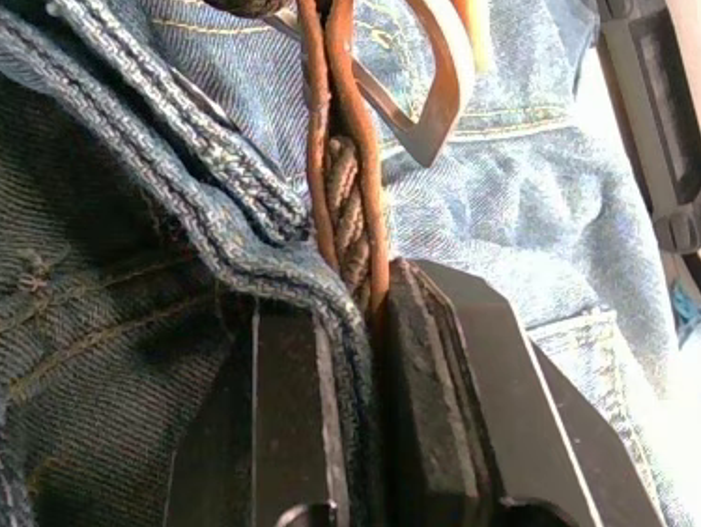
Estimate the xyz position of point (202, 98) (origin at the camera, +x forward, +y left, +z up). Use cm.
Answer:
(8.3, 1.7, 1.9)

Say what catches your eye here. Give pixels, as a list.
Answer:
- buckle (400, 38)

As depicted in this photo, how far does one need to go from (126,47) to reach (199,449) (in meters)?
0.044

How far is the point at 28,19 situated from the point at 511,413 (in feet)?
0.219

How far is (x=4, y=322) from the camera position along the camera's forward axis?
0.081 m

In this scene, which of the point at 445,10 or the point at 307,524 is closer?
the point at 307,524

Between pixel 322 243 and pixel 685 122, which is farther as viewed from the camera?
pixel 685 122

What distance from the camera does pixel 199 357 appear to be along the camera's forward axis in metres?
0.098

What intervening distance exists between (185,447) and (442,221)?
0.329ft

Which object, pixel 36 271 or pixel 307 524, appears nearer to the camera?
pixel 307 524

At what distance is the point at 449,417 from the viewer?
0.215 ft

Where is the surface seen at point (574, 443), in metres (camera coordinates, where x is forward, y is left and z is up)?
(0.065, -0.019, -0.016)

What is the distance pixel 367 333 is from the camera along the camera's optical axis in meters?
0.080

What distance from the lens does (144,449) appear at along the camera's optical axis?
9.0 centimetres

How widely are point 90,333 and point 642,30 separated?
0.482 meters

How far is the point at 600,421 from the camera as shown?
0.068 m

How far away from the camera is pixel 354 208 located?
0.278ft

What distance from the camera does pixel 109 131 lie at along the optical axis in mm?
80
